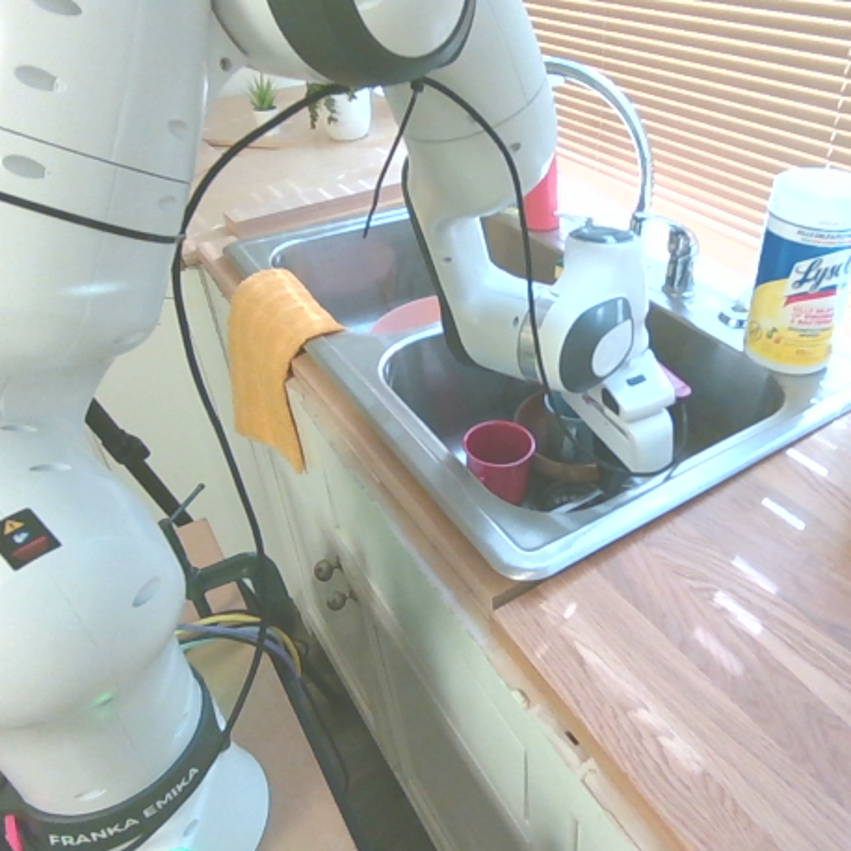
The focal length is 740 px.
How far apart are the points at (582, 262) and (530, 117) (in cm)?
21.8
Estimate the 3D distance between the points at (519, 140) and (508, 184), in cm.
3.3
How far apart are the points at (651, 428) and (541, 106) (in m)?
0.368
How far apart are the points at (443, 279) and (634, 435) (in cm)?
24.9
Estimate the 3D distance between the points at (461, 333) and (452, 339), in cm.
1.4
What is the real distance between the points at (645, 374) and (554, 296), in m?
0.150
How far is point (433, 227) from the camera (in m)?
0.596
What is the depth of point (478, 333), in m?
0.694
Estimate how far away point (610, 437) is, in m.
0.822
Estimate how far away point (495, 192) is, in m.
0.509
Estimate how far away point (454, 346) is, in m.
0.718
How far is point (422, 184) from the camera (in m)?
0.546
